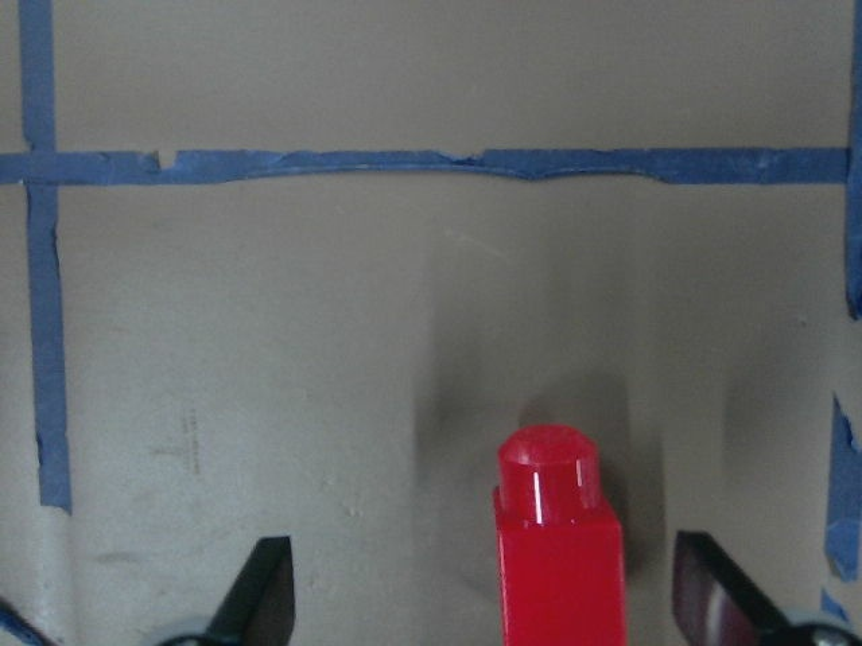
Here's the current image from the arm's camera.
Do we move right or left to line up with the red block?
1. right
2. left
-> 1.
